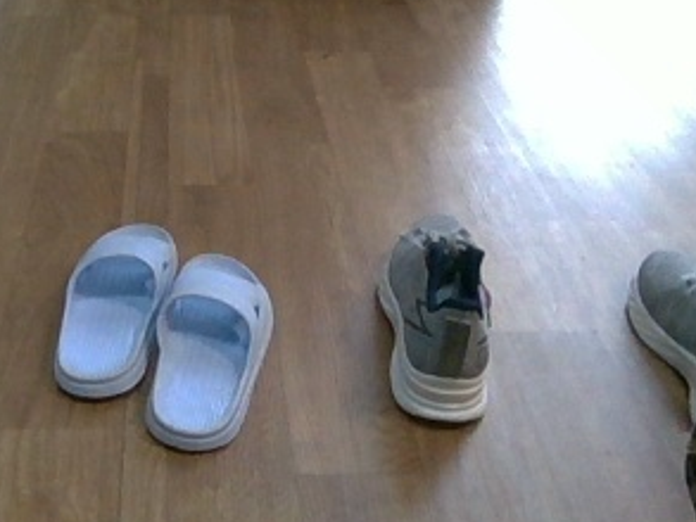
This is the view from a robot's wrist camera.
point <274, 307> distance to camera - 932 mm.
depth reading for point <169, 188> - 1098 mm.
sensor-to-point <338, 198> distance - 1115 mm.
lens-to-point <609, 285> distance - 1024 mm.
